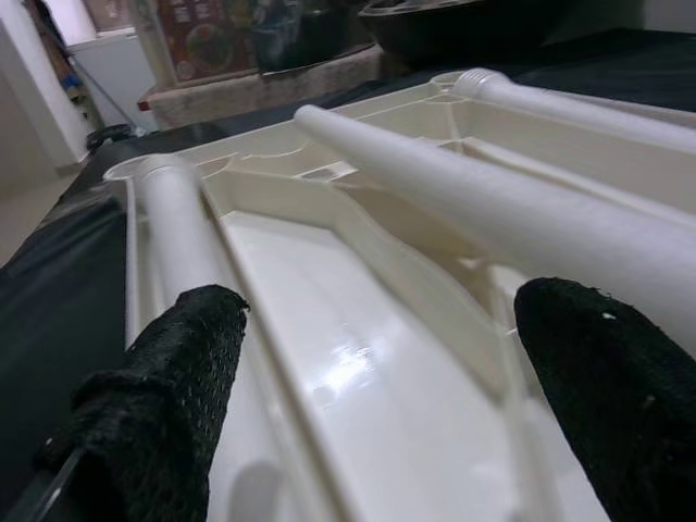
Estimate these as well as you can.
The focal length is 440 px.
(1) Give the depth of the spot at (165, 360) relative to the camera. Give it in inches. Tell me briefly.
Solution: The depth of the spot at (165, 360) is 2.7 in.
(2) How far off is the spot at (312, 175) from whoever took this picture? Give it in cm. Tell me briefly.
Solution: The estimated depth of the spot at (312, 175) from the camera is 36.5 cm.
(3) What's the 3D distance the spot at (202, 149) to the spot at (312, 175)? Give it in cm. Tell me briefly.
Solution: The estimated distance from the spot at (312, 175) to the spot at (202, 149) is 9.4 cm.
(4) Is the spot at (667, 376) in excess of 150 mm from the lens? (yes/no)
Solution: No
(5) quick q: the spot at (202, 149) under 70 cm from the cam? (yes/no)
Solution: Yes
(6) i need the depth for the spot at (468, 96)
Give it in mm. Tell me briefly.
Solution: The estimated depth of the spot at (468, 96) from the camera is 391 mm.
